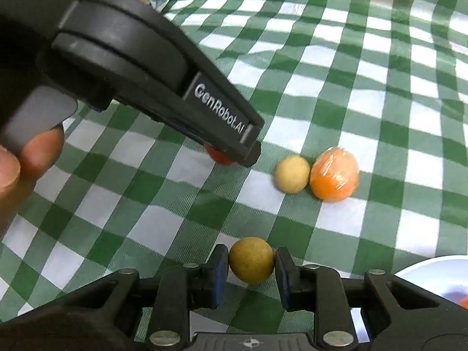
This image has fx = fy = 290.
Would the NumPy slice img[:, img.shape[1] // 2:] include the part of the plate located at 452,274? yes
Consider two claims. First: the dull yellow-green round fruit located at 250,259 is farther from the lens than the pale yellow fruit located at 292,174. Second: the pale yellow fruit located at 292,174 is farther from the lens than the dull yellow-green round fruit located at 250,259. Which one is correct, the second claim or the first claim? the second claim
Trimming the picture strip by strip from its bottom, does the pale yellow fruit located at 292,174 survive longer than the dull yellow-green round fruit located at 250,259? yes
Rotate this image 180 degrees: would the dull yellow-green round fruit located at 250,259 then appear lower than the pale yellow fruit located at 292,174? no
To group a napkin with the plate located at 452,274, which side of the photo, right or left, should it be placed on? right
